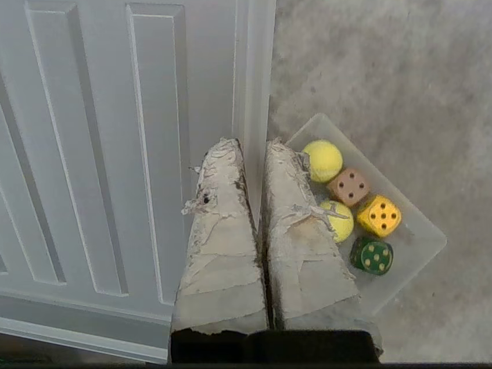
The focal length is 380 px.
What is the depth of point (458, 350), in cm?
59.6
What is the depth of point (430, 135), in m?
0.626
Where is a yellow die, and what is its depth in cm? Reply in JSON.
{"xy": [379, 215], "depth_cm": 56.6}
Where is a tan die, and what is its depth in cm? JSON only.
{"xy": [348, 187], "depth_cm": 57.4}
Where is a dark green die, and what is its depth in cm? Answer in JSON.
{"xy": [372, 255], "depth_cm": 56.1}
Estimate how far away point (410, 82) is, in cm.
63.7
